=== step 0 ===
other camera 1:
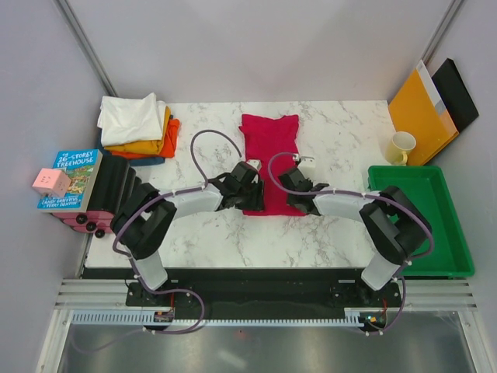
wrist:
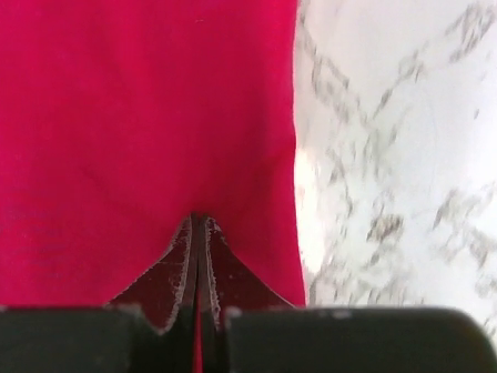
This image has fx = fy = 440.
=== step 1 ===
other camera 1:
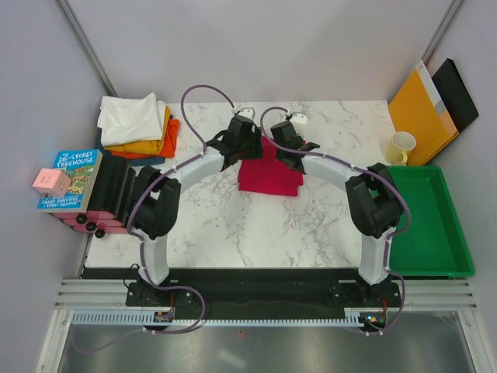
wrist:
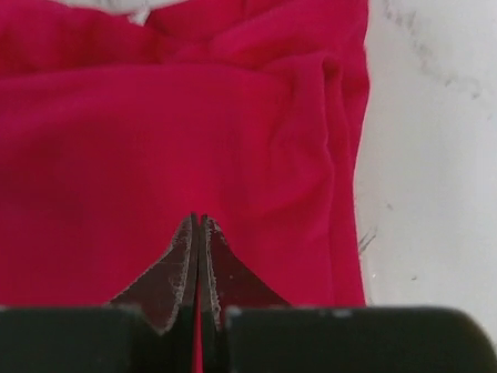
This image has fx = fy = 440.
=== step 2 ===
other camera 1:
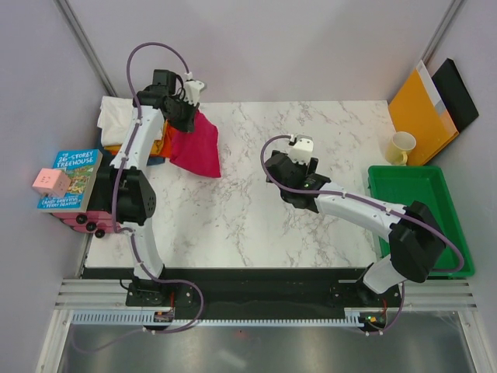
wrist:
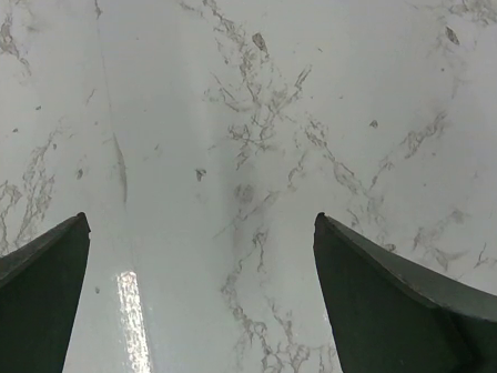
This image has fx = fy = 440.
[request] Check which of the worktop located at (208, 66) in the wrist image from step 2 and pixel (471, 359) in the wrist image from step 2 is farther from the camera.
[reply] It would be the worktop located at (208, 66) in the wrist image from step 2.
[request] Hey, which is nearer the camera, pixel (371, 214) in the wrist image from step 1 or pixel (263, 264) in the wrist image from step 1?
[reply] That would be pixel (263, 264) in the wrist image from step 1.
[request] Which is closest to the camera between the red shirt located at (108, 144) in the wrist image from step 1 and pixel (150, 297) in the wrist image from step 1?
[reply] That would be pixel (150, 297) in the wrist image from step 1.
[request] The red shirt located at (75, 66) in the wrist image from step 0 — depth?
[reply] It's 13.9 centimetres away.
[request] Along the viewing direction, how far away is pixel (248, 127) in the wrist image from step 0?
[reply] I'd estimate 14.5 centimetres.
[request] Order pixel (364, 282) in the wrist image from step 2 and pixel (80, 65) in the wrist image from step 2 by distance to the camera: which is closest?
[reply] Pixel (364, 282) in the wrist image from step 2, it seems.
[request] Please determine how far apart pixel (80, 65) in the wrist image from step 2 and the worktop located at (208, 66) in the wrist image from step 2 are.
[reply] About 9.3 centimetres.
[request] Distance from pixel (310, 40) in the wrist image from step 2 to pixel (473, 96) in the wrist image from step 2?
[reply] Around 11.2 centimetres, point to point.
